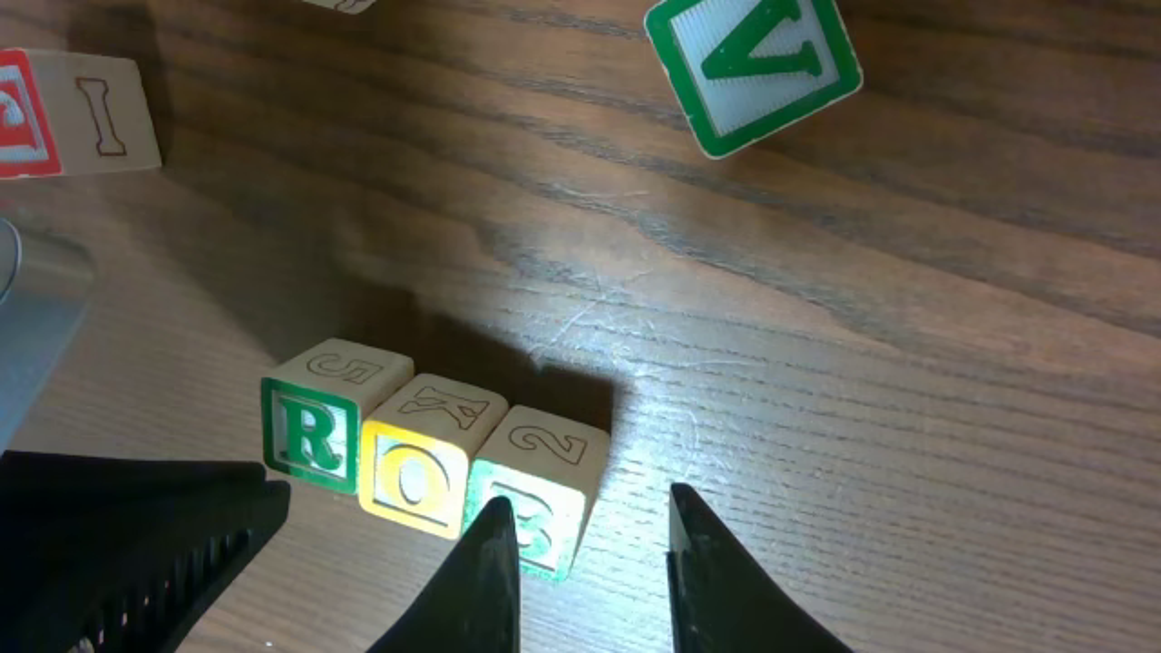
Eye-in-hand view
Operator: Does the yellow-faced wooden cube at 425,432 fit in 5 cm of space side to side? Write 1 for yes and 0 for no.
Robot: 1
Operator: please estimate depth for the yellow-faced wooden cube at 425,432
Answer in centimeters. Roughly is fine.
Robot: 15 cm
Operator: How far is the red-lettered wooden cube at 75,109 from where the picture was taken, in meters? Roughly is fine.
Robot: 0.15 m
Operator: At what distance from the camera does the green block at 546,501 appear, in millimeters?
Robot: 144 mm
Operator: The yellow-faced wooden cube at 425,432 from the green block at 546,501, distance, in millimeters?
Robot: 35 mm
